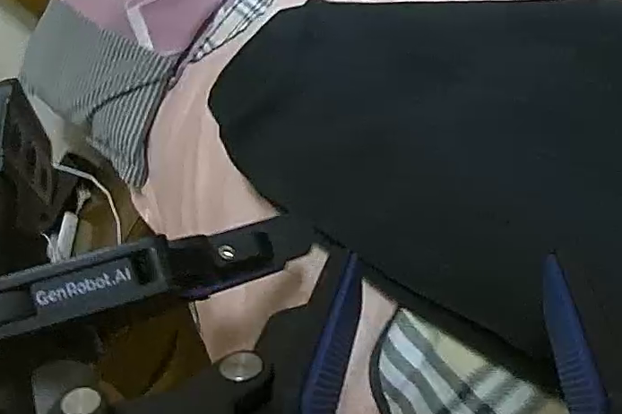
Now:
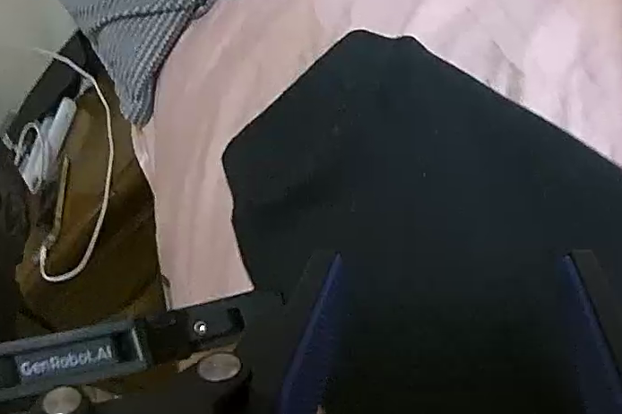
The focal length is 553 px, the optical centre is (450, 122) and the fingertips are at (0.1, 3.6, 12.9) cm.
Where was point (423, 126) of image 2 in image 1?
[335, 46]
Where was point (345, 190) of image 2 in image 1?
[294, 103]
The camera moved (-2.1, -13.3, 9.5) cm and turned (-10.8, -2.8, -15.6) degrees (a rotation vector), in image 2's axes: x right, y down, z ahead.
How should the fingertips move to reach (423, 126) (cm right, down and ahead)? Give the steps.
In image 1: (335, 46)
Lens distortion: small
Corrected for the turn = (335, 46) rotated by (10.8, 2.8, 15.6) degrees = (398, -88)
Shift in y = -88 - 126 = -214 px
Pixels from centre = -88 - 122 = -210 px
Depth = (focal length * move down - pixels from centre * move ahead) / shift = (553 * (-13.3) - (-210) * 9.5) / (-214) = (-7354.9 - (-1995)) / (-214) = -5359.9 / (-214) = 25.0 cm
Right of the camera = (x - centre x) * depth / focal length = (423 - 450) * 25.0 / 553 = -1.2 cm
Down from the camera = (y - centre y) * depth / focal length = (126 - 122) * 25.0 / 553 = 0.2 cm
Offset = (right, down, depth) - fingertips = (-1.2, 0.2, 25.0) - (0.1, 3.6, 12.9) = (-1.3, -3.4, 12.1) cm
Between the fingers? no
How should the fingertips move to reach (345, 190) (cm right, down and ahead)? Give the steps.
In image 1: (294, 103)
Lens distortion: small
Corrected for the turn = (294, 103) rotated by (10.8, 2.8, 15.6) degrees = (343, -40)
Shift in y = -40 - 190 = -230 px
Pixels from centre = -40 - 122 = -162 px
Depth = (focal length * move down - pixels from centre * move ahead) / shift = (553 * (-13.3) - (-162) * 9.5) / (-230) = (-7354.9 - (-1539)) / (-230) = -5815.9 / (-230) = 25.3 cm
Right of the camera = (x - centre x) * depth / focal length = (345 - 450) * 25.3 / 553 = -4.8 cm
Down from the camera = (y - centre y) * depth / focal length = (190 - 122) * 25.3 / 553 = 3.1 cm
Offset = (right, down, depth) - fingertips = (-4.8, 3.1, 25.3) - (0.1, 3.6, 12.9) = (-4.9, -0.5, 12.4) cm
Between the fingers? no
